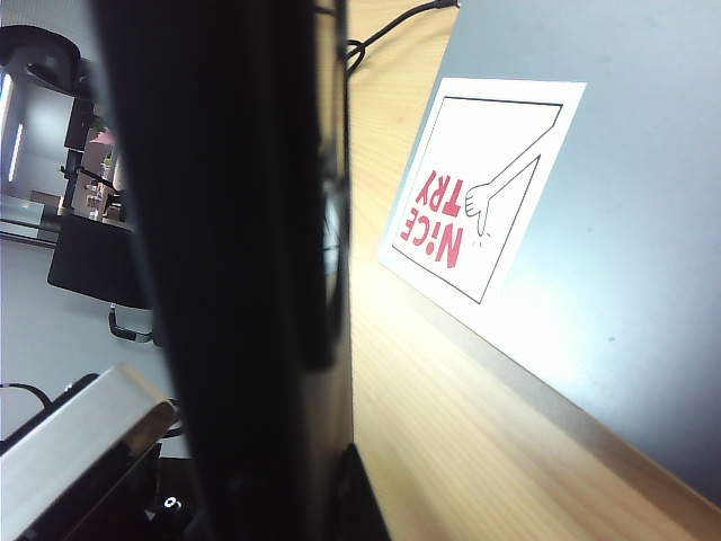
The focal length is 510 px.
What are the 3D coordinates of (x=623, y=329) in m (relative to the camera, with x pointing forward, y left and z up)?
(0.144, -0.072, -0.017)

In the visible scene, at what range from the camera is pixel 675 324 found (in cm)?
13.2

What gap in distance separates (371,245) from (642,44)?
0.629 ft

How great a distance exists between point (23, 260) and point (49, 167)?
1220mm

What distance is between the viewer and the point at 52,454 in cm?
14.1

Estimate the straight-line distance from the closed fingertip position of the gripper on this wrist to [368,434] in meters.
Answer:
0.193

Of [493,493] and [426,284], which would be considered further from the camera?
[426,284]

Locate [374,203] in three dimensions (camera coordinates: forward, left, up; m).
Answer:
(0.329, -0.005, 0.042)

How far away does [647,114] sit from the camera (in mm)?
150

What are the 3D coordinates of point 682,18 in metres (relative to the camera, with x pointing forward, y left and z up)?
(0.146, -0.090, 0.071)

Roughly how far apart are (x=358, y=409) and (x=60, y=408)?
17.3cm

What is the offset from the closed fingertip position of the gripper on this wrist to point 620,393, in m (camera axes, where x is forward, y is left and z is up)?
(0.046, -0.079, 0.003)

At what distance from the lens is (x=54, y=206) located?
4514 millimetres

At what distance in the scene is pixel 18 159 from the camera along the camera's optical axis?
14.541 feet

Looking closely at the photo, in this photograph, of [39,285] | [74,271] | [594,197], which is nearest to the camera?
[594,197]

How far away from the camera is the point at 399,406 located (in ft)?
0.861

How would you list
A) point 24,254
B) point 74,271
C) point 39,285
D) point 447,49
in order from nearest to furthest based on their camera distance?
point 447,49
point 74,271
point 39,285
point 24,254

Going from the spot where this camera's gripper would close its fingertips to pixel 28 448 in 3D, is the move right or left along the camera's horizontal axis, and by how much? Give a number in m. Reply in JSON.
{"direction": "left", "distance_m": 0.083}

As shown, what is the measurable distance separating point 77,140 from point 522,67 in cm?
522.9

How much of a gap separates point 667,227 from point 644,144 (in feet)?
0.088

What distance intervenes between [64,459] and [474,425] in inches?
5.81

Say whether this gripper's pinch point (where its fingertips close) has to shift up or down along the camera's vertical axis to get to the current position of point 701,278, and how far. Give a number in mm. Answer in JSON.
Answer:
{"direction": "up", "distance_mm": 35}

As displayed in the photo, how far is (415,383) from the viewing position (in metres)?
0.255

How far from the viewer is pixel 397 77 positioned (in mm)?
336

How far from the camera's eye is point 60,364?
9.092 feet

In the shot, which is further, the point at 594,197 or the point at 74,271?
the point at 74,271

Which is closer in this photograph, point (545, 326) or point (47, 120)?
point (545, 326)
